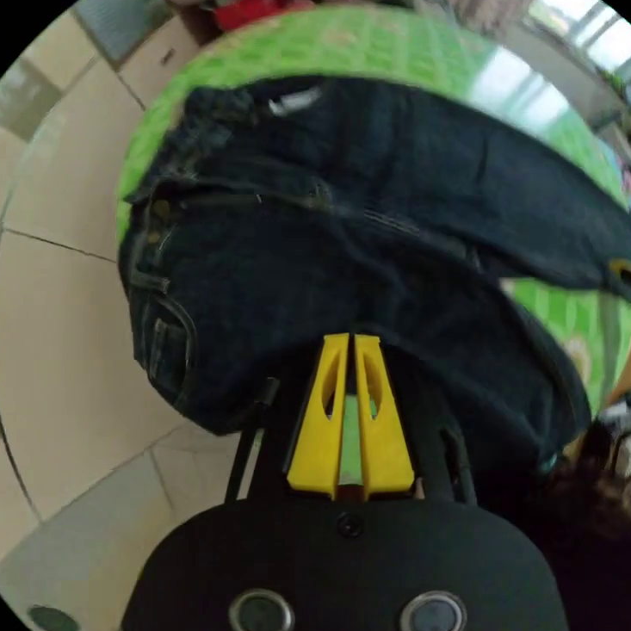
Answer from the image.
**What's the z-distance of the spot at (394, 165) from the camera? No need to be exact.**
0.23 m

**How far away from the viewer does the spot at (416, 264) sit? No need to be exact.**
0.22 m

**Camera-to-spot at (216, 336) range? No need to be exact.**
0.22 m

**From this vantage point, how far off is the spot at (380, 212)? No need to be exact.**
0.22 m

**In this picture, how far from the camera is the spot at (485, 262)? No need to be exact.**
0.23 m

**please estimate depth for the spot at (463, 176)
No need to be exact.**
0.23 m

